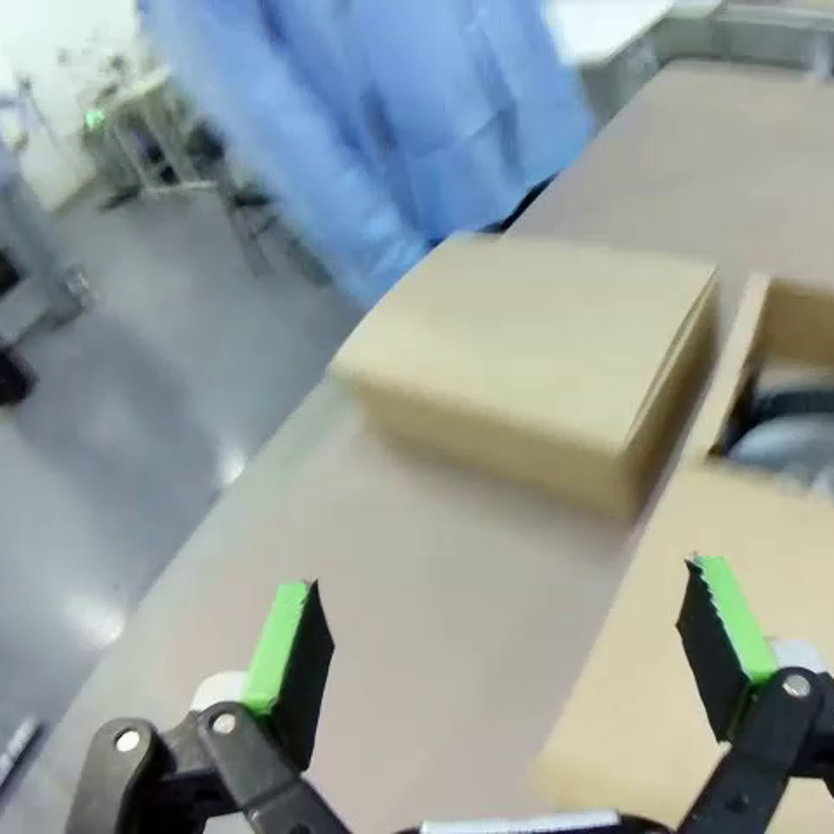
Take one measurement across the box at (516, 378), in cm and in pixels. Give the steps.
True size ≈ 18.7 cm
Edges: (484, 468), (565, 244)
Apparent size = √((565 − 484)² + (468 − 244)²) = 238 px
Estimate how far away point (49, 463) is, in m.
2.084
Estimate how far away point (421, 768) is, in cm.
34.3
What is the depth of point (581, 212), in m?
0.680
